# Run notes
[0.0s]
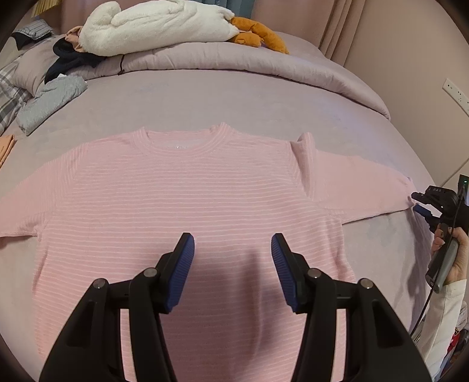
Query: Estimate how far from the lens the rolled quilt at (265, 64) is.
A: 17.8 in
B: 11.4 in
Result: A
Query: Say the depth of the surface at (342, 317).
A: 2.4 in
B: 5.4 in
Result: B
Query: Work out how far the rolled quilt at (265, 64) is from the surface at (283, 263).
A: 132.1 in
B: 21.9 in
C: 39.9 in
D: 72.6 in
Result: B
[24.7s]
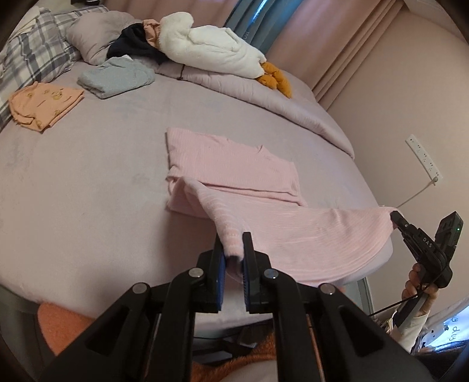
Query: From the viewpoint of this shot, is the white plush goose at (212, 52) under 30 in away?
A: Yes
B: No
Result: A
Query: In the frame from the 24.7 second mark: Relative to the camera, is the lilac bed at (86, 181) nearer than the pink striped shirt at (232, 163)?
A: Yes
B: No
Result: A
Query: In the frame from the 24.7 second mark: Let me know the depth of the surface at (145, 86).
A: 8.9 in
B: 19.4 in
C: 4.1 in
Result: B
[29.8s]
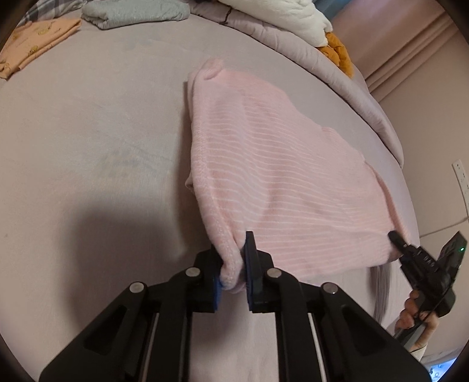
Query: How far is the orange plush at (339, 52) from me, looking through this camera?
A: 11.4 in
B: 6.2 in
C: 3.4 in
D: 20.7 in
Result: D
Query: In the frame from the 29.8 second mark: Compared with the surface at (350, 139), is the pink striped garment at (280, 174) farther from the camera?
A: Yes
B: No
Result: B
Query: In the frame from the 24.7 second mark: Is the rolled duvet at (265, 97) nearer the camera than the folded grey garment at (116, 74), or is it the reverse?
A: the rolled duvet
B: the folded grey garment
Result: B
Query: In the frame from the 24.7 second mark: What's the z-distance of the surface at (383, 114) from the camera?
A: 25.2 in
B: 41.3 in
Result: B
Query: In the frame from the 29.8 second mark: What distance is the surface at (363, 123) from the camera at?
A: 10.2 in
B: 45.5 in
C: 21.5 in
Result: C
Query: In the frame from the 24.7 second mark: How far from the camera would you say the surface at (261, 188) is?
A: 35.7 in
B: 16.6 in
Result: B
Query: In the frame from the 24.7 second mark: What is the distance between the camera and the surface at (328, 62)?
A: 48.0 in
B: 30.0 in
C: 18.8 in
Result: A
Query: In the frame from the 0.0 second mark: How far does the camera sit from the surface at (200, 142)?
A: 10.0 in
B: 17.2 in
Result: A
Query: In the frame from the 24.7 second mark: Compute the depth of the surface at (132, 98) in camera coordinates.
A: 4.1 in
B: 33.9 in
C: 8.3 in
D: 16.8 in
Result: D
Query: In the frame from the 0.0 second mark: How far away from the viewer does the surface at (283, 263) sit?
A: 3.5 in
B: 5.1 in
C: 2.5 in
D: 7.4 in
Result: A
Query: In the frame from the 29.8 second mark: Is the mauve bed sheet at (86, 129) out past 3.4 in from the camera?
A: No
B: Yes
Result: B
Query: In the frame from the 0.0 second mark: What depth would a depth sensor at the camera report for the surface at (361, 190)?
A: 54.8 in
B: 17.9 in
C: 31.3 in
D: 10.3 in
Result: D
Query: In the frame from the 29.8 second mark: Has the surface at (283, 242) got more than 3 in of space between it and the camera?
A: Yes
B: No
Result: A
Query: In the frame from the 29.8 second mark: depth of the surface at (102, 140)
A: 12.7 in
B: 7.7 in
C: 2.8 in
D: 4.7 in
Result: D
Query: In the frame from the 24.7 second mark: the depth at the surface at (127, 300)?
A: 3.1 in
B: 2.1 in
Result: B
